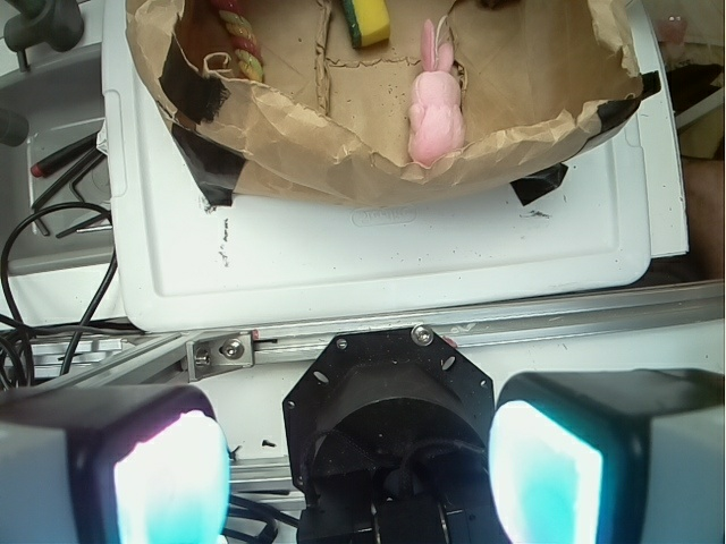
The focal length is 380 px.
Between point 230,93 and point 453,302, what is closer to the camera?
point 230,93

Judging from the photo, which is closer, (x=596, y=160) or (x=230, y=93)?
(x=230, y=93)

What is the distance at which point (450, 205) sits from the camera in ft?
0.945

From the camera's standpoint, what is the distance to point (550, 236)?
0.284 meters

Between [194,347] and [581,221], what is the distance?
1.020 feet

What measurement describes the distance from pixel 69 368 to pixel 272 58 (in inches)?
12.44

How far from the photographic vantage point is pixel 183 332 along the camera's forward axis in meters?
0.300

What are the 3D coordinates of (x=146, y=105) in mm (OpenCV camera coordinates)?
(-164, -142, 300)

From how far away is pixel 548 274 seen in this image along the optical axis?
0.927 ft

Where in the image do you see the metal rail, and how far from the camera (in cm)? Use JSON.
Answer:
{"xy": [477, 329], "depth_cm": 28.7}

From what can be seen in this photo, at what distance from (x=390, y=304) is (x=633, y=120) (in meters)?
0.249

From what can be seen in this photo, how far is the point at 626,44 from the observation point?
0.166m

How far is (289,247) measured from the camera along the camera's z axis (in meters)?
0.293

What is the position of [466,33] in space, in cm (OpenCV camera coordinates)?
(9.6, -19.2, 28.3)

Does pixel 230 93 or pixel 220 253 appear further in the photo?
pixel 220 253

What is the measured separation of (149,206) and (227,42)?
0.472 ft

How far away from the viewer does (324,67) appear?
284mm

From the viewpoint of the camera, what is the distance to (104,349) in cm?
31.5
